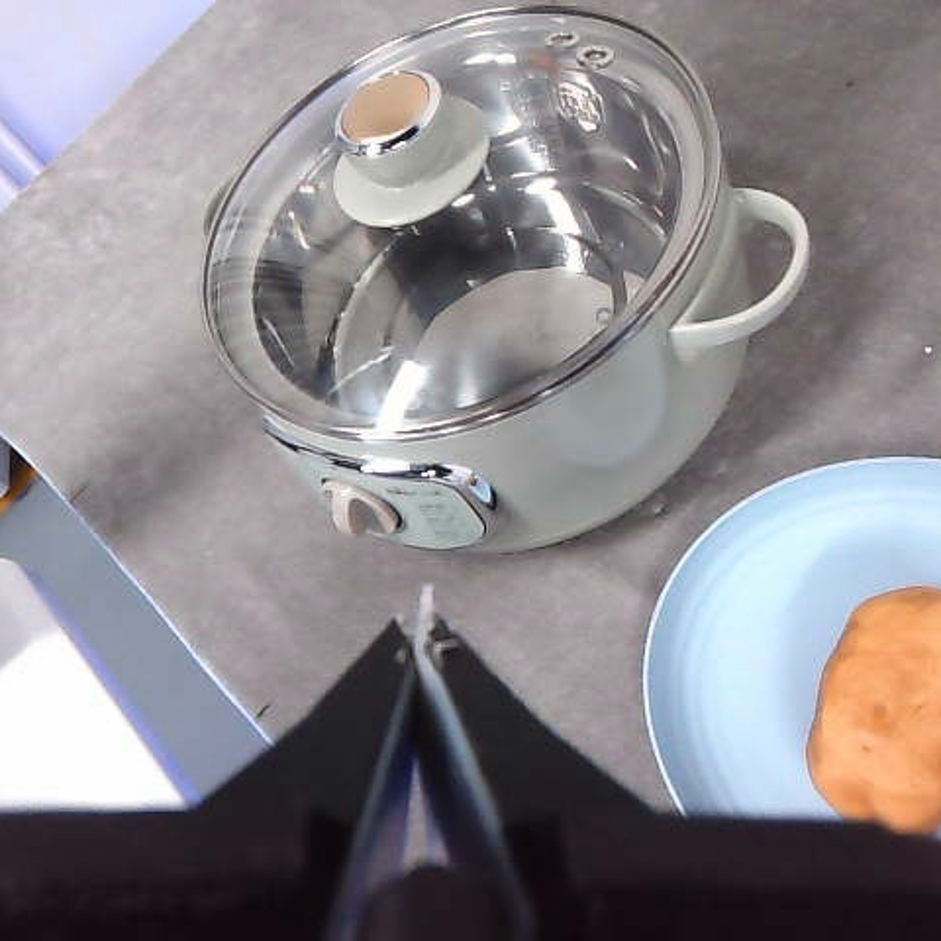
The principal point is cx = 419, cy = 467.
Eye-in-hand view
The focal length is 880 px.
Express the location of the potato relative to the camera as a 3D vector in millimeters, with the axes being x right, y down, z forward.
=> [170, 83, 310]
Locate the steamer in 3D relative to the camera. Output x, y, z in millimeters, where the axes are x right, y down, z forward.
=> [56, -18, 350]
